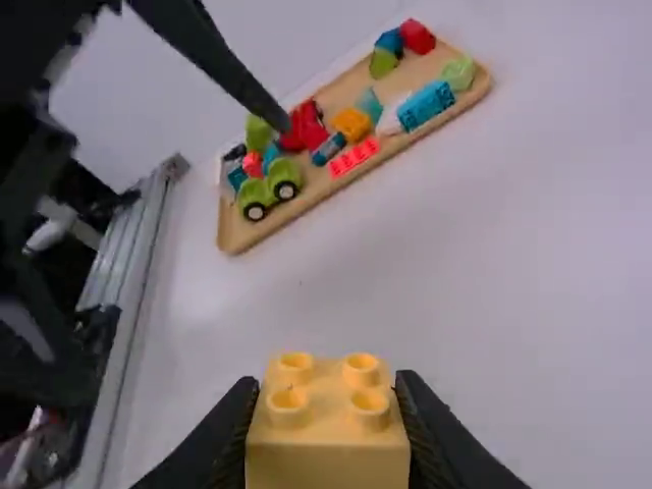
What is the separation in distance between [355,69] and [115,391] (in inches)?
22.08

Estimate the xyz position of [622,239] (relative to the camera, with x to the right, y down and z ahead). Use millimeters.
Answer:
(190, -6, 254)

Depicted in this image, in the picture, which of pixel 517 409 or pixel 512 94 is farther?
pixel 512 94

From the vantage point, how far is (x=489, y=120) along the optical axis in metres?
0.395

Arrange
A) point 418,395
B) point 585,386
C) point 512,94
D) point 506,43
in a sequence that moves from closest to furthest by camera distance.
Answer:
point 418,395, point 585,386, point 512,94, point 506,43

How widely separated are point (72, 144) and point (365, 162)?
0.329 m

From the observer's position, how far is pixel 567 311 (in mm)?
246

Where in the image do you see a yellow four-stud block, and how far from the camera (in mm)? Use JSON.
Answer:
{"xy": [328, 448], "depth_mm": 77}

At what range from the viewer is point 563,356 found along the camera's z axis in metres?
0.232

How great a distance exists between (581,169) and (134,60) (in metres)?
0.712

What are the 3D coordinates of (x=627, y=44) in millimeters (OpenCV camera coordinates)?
(270, -185, 357)

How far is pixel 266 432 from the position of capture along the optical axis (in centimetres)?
7.9

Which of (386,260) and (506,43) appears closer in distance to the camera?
(386,260)

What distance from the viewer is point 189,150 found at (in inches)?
31.77

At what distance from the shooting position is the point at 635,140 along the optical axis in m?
0.293

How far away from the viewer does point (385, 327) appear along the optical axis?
1.028ft

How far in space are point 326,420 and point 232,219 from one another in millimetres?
498

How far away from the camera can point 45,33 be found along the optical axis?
0.133 meters

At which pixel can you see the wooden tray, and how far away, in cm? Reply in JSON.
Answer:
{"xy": [242, 237], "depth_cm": 50.5}
